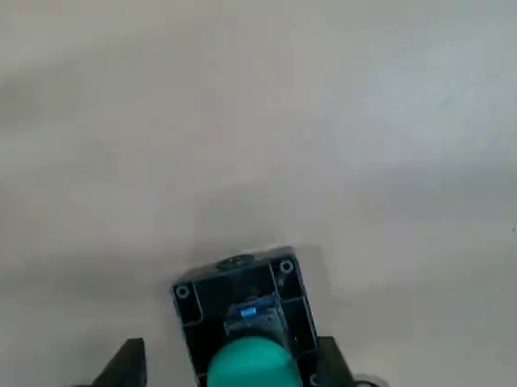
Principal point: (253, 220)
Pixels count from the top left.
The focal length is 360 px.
**Question:** Please provide the x, y, z coordinates, in centimetres, of the green button in a frame centered at the closed fingertips of the gripper and aligned with the camera (x forward, y right, z down).
**Answer:** (0.0, 0.9, 1.4)

